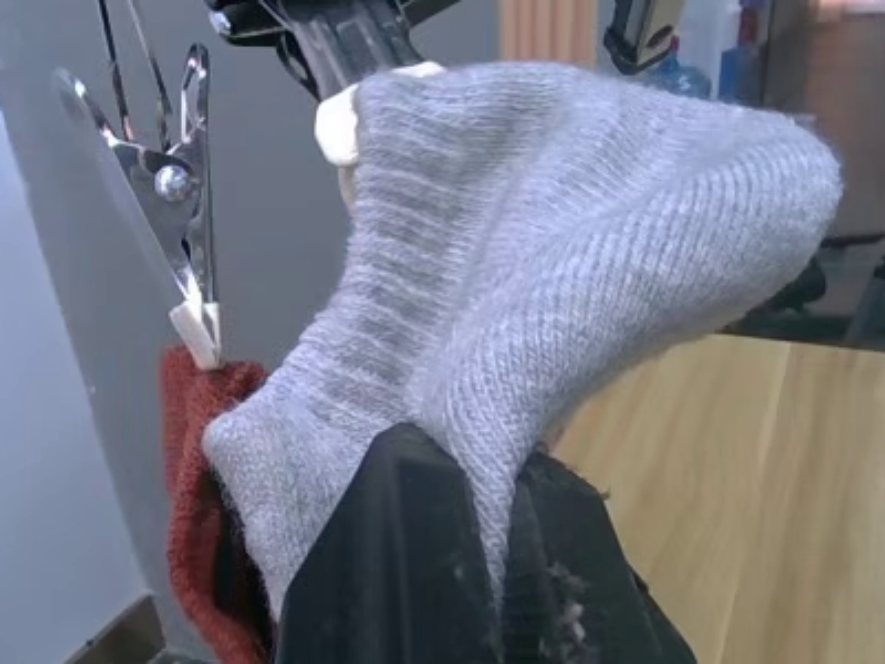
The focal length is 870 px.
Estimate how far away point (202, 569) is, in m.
0.126
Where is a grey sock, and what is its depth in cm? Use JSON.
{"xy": [556, 237], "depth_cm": 9.5}
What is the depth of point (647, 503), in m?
0.447
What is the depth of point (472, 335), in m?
0.094
